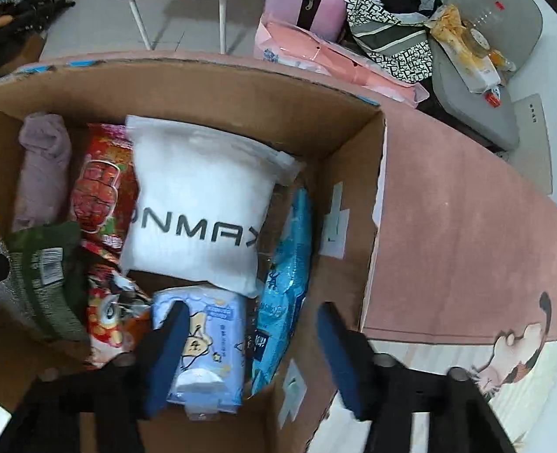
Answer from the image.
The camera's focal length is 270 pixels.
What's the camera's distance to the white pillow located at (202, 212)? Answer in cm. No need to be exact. 16 centimeters
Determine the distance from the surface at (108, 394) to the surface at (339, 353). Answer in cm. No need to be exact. 8 centimeters
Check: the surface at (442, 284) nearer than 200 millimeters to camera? No
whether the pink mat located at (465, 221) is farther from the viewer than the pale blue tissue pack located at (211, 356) Yes
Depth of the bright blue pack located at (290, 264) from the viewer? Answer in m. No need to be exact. 0.20 meters
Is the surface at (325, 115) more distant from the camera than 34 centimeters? No
